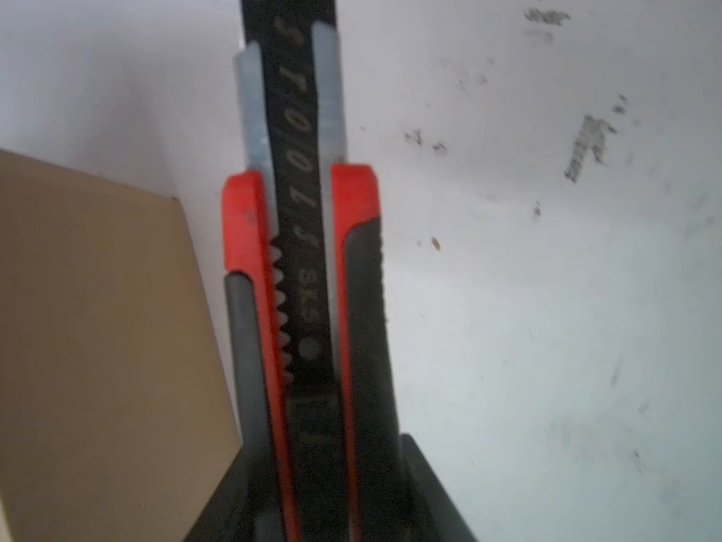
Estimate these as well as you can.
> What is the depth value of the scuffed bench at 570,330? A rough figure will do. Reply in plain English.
Measured from the camera, the scuffed bench at 570,330 is 26 centimetres away.
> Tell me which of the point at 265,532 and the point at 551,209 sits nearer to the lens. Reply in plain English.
Depth-wise, of the point at 265,532 and the point at 551,209, the nearer is the point at 265,532.
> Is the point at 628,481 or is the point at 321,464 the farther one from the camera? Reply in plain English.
As for the point at 628,481 and the point at 321,464, the farther away is the point at 628,481.
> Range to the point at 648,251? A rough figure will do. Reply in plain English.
From the lens, the point at 648,251 is about 26 centimetres away.
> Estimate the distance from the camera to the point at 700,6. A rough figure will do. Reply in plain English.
Looking through the camera, the point at 700,6 is about 25 centimetres away.
